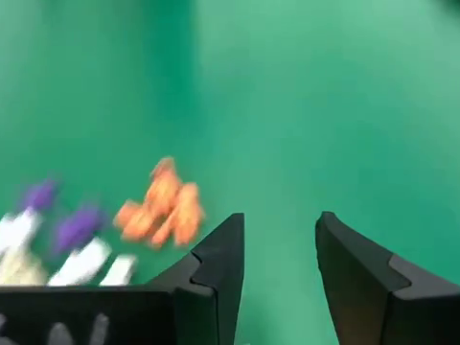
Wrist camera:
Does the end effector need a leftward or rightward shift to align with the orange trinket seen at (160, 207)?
Pretty sure it's left.
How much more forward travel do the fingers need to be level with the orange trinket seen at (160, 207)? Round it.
Close to 3in.
